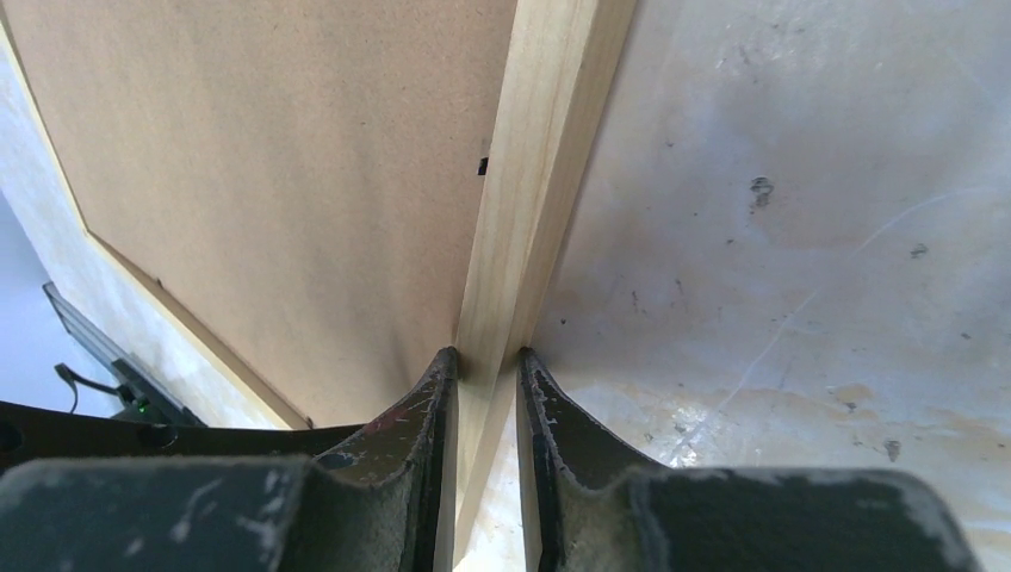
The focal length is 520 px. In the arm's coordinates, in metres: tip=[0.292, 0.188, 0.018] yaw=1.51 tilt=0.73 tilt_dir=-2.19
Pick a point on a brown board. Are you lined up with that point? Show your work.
Brown board: pixel (268, 125)
Going straight down, the gripper lands at: (492, 360)
Gap right in the picture ≈ -0.095 m
Gap up in the picture ≈ 0.053 m
Picture right, in the arm's axes = (cos(yaw), sin(yaw)) = (cos(1.51), sin(1.51)) = (0.061, 0.998)
Picture up, in the arm's axes = (-sin(yaw), cos(yaw)) = (-0.998, 0.061)
Move = gap right × picture right + gap up × picture up = -0.095 × (0.061, 0.998) + 0.053 × (-0.998, 0.061) = (-0.059, -0.092) m
New position = tip + move = (0.292, 0.188) + (-0.059, -0.092) = (0.233, 0.096) m
Distance to move = √((-0.059)² + (-0.092)²) = 0.109 m
Lined up (within 0.02 m)? 0.109 ≥ 0.02, so no
